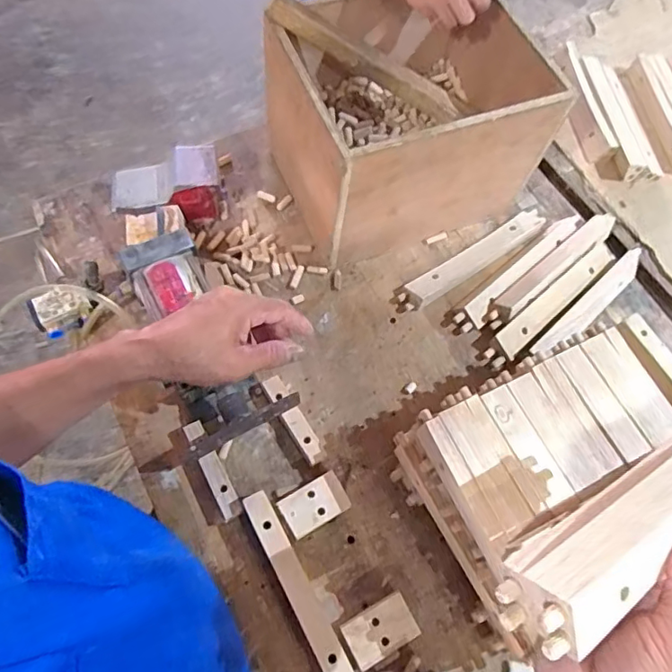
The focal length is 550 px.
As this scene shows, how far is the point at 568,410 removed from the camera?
594mm

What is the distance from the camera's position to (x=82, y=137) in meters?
1.848

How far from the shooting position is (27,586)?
26.9 centimetres

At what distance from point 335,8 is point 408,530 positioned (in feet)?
2.199

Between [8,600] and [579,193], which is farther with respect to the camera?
[579,193]

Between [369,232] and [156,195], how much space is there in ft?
0.991

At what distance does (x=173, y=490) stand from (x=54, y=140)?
5.367ft

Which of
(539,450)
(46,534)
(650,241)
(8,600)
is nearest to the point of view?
(8,600)

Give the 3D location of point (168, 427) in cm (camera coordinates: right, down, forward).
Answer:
(-21.4, 11.6, 70.0)

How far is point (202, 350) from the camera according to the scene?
1.498 ft

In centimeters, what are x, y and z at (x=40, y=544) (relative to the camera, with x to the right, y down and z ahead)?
(-15.8, 11.2, 29.4)

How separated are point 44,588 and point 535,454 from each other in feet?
1.496

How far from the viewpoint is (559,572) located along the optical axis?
0.315 meters

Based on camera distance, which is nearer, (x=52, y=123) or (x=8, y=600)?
(x=8, y=600)

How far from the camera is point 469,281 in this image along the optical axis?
0.823 meters

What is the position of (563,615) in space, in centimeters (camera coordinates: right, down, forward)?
(12.3, 15.1, 29.5)

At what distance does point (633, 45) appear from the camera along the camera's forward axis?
1068mm

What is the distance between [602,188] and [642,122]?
0.186 meters

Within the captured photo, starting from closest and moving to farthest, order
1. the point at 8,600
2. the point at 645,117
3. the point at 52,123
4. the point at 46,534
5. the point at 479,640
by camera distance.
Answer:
1. the point at 8,600
2. the point at 46,534
3. the point at 479,640
4. the point at 645,117
5. the point at 52,123

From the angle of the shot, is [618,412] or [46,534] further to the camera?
[618,412]

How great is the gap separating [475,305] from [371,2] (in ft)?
1.431

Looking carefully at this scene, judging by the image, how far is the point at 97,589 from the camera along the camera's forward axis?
1.044 feet

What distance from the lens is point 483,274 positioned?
833mm
